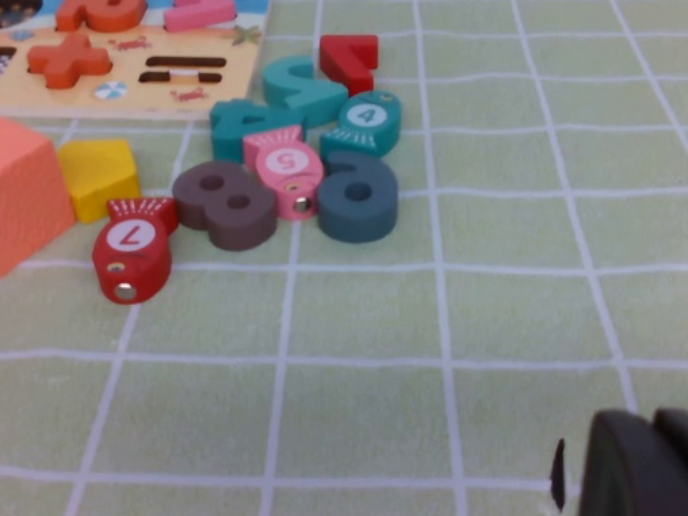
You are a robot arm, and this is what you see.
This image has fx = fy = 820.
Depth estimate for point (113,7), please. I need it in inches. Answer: 16.2 inches
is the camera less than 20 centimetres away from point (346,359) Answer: no
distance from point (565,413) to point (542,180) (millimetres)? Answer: 115 millimetres
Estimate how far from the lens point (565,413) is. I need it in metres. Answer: 0.261 metres
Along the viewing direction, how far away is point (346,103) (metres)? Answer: 0.357 metres
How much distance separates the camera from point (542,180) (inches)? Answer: 13.5 inches
